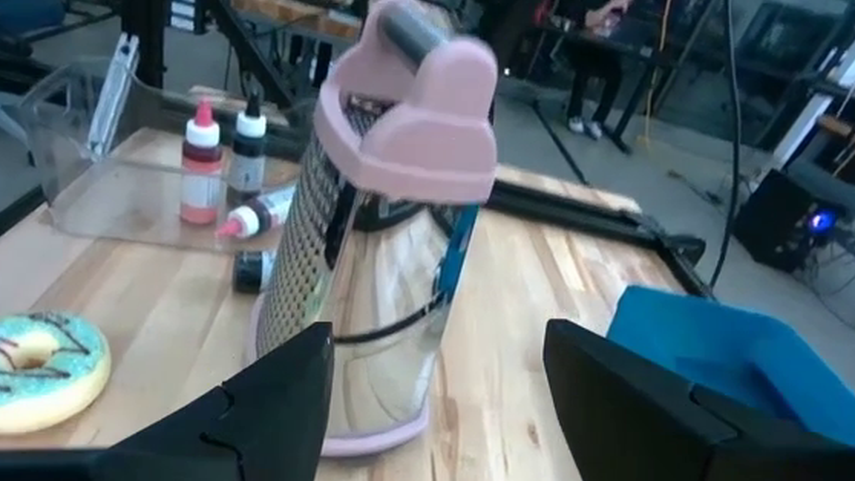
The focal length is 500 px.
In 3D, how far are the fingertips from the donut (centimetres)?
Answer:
About 28.9 centimeters straight-line.
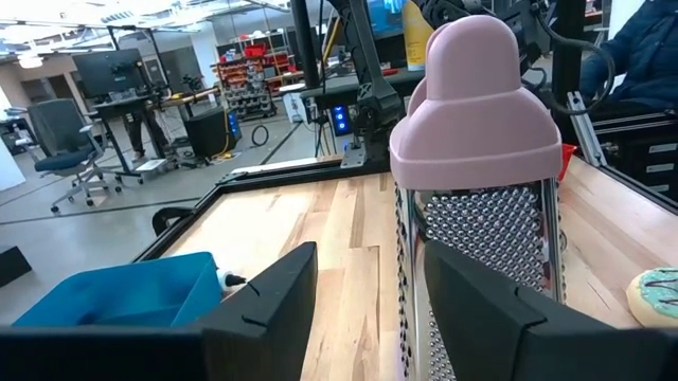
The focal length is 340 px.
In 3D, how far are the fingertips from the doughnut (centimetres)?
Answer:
About 30.8 centimeters straight-line.
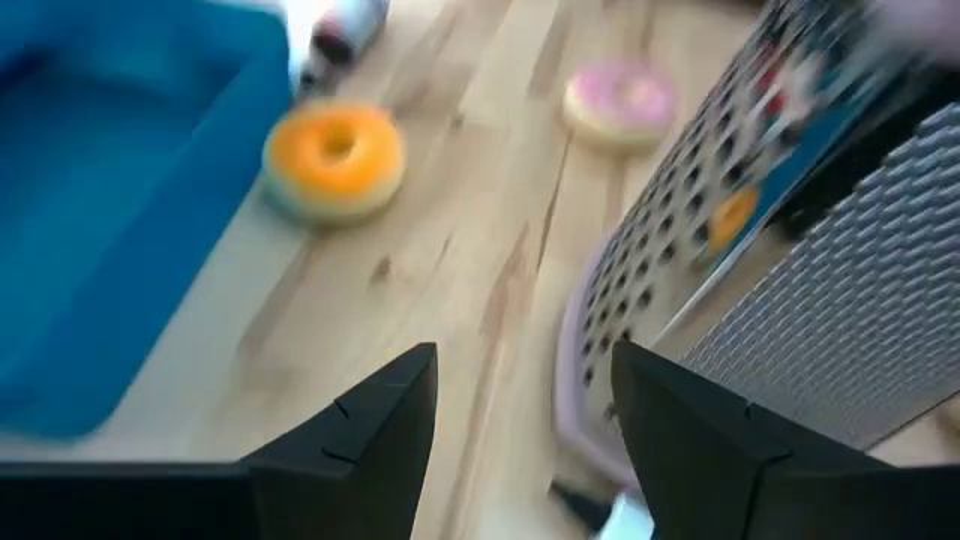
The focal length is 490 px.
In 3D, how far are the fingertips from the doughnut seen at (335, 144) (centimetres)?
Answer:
About 22.4 centimeters straight-line.
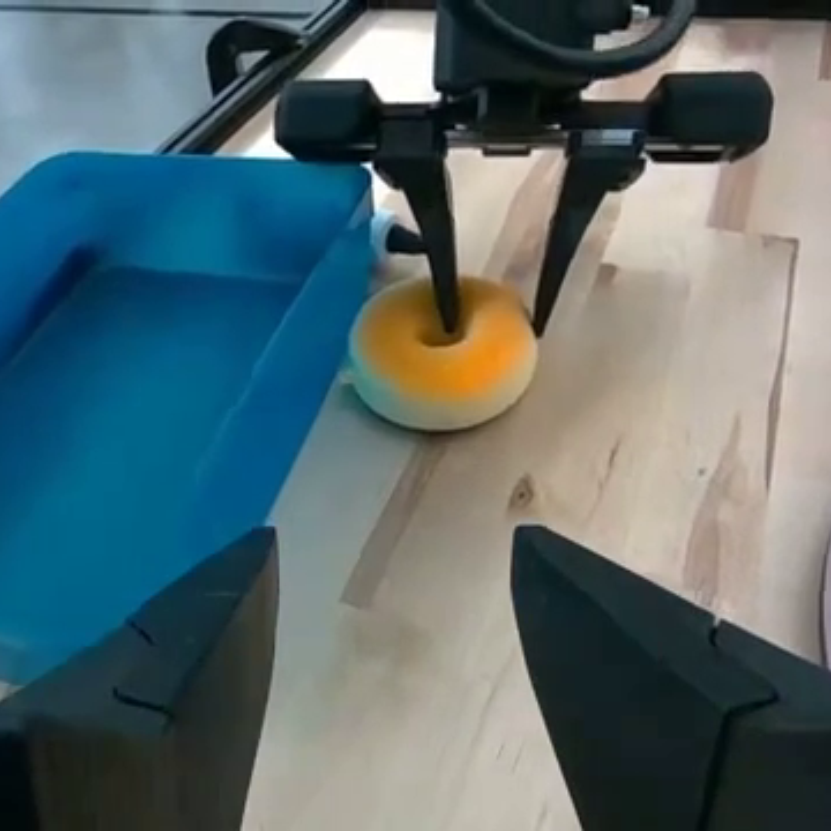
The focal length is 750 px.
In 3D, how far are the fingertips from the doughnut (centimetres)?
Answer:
About 19.6 centimeters straight-line.
